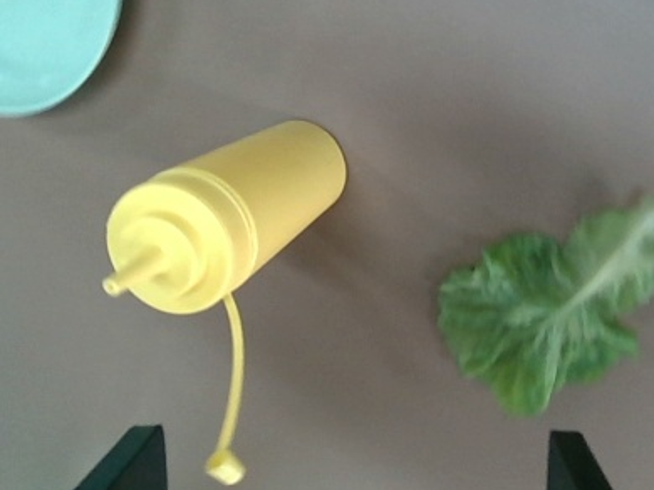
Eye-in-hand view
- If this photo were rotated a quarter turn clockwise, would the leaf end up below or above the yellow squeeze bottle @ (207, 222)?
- Below.
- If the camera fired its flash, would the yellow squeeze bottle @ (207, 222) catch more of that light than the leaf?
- Yes.
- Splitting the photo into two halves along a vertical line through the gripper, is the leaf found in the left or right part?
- Right.
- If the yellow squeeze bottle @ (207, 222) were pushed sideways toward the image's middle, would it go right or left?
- Right.
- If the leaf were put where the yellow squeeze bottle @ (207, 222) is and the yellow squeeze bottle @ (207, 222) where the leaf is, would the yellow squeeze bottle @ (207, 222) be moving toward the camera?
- No.
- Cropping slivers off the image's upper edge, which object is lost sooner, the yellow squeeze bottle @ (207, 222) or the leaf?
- The yellow squeeze bottle.
